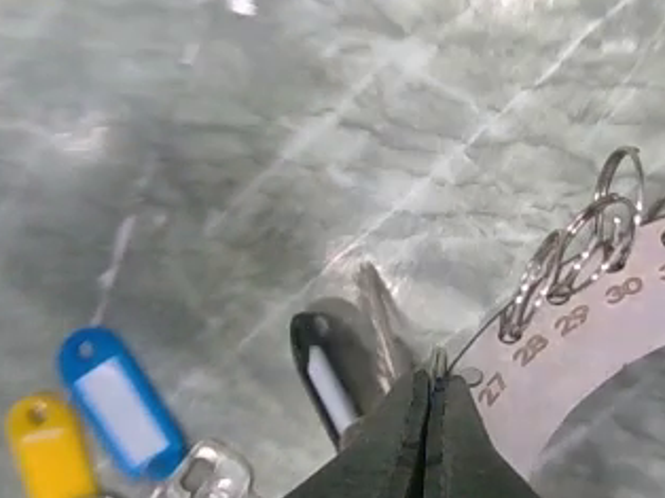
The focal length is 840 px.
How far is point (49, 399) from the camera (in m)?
0.24
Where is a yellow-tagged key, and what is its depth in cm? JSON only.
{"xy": [47, 441], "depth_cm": 24.3}
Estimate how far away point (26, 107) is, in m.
0.23
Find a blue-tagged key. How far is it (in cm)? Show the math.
Pixel: (128, 416)
Edge pixels: (72, 333), (167, 476)
Apparent size = √((167 − 72)² + (476 − 333)²) = 172 px
Real size ≈ 4.9 cm
Distance from the camera = focal length × real size ÷ apparent size = 840 × 4.9 ÷ 172 = 23.9 cm
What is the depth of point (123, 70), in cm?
21.9
